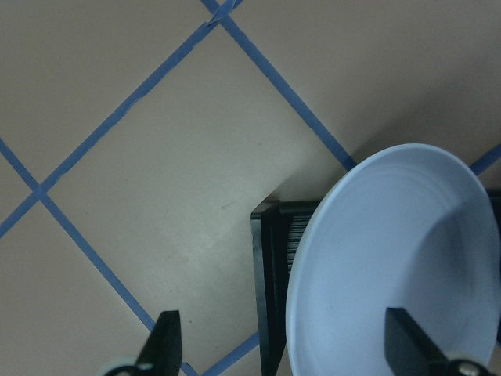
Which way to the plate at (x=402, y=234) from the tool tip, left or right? right
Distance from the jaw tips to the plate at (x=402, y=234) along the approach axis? around 85 mm
